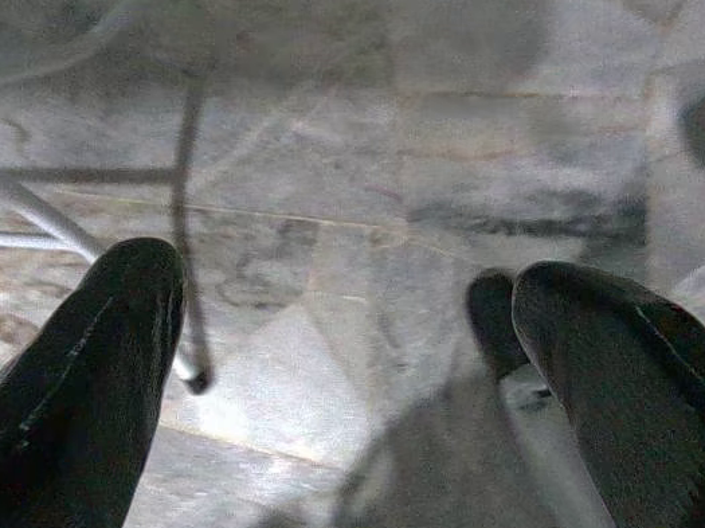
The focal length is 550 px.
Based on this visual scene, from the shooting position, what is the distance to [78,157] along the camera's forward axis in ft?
2.34

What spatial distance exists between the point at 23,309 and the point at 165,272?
2.648 ft

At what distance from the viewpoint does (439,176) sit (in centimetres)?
62.9

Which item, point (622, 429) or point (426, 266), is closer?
point (622, 429)

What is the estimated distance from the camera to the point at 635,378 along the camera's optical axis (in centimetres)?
7.1

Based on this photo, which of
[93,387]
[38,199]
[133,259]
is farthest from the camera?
[38,199]

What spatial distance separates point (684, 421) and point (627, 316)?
0.052ft

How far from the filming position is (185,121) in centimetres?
67.6

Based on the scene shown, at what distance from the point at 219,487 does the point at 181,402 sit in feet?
0.39

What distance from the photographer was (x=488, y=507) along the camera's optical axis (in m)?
0.62

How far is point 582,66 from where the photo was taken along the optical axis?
23.92 inches

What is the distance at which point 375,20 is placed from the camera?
63.1 cm

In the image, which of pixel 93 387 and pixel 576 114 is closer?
pixel 93 387

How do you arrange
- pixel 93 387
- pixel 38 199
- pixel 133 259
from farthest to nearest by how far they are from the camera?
pixel 38 199 → pixel 133 259 → pixel 93 387

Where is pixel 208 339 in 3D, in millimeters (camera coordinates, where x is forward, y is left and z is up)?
(687, 184, -96)

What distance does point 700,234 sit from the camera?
0.60m

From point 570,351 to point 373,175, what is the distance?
561mm

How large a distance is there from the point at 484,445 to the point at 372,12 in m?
0.52

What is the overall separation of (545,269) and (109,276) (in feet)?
0.24

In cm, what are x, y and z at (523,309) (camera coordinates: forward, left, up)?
(10.5, -3.2, -0.9)

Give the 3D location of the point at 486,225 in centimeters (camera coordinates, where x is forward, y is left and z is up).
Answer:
(62.3, -15.1, 4.4)

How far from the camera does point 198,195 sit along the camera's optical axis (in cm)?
68.0

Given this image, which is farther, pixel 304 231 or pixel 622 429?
pixel 304 231
